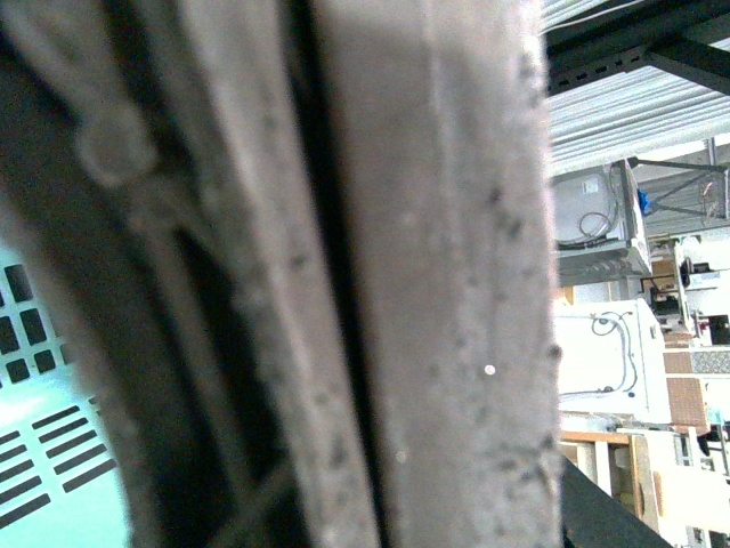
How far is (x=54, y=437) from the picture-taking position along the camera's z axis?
24.9 centimetres

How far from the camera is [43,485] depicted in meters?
0.242

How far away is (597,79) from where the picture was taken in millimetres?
673

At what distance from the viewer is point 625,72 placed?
0.660m
